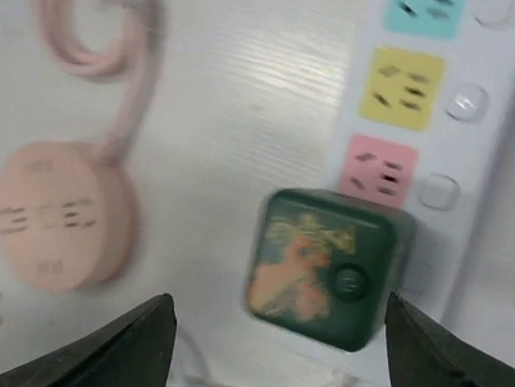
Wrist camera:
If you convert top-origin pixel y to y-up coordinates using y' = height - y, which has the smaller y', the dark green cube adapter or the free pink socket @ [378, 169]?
the dark green cube adapter

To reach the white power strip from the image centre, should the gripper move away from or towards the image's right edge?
towards

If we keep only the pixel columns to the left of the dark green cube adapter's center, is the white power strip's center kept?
no

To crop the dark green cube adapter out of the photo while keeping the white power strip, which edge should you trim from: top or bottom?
bottom

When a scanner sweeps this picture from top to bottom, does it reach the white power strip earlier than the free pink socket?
yes

